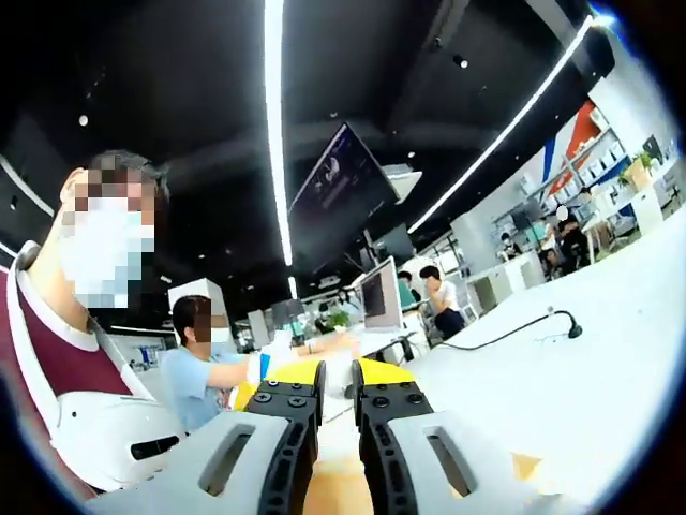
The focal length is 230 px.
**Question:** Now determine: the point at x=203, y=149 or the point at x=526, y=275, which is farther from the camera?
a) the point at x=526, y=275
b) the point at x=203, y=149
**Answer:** a

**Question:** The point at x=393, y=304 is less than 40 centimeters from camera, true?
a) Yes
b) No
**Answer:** b

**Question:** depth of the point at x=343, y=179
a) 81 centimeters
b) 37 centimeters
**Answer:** a

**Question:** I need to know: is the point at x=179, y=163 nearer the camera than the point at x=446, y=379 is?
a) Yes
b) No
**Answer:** b

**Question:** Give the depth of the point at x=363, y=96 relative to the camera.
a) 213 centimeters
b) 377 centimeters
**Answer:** a

